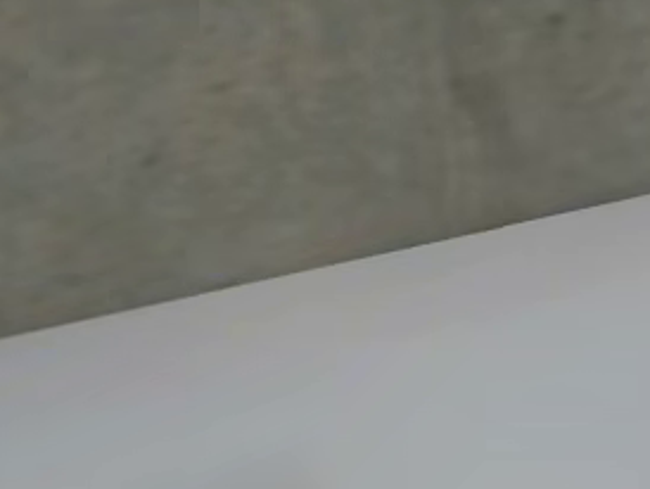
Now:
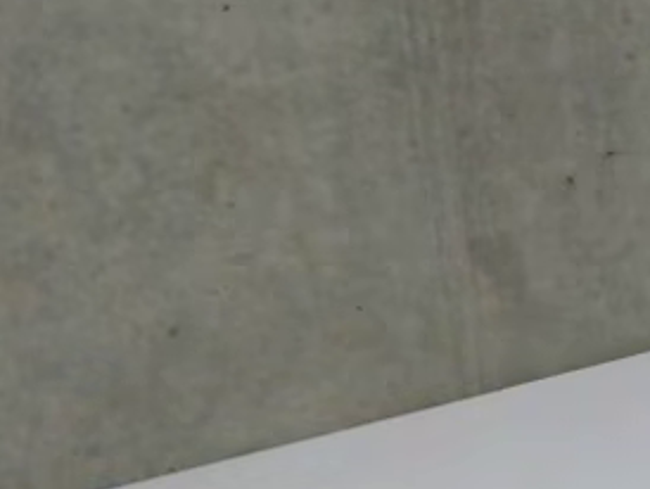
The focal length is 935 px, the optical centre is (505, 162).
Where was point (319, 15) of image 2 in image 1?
out of view
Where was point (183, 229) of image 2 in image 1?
[159, 52]
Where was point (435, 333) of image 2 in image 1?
[417, 172]
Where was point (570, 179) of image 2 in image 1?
[556, 18]
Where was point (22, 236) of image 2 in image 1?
out of view
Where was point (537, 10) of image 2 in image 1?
out of view
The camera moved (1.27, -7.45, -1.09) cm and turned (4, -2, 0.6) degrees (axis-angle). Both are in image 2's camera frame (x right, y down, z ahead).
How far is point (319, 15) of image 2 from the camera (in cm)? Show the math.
Match in image 1: out of view, so can't triangulate
Estimated depth ≈ 66.5 cm
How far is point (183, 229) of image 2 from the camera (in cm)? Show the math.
Match in image 1: (159, 52)
Lens distortion: small
With the camera's turn undone = (159, 52) rotated by (-4, 2, -0.6) degrees = (197, 122)
Disparity in y = 122 - 229 = -107 px
Pixels from centre = 122 - 162 = -40 px
Depth = (focal length × move down - pixels from centre × move ahead) / disparity = (935 × (-7.45) - (-40) × (-1.09)) / (-107) = (-6965.75 - 43.6) / (-107) = -7009.35 / (-107) = 65.5 cm
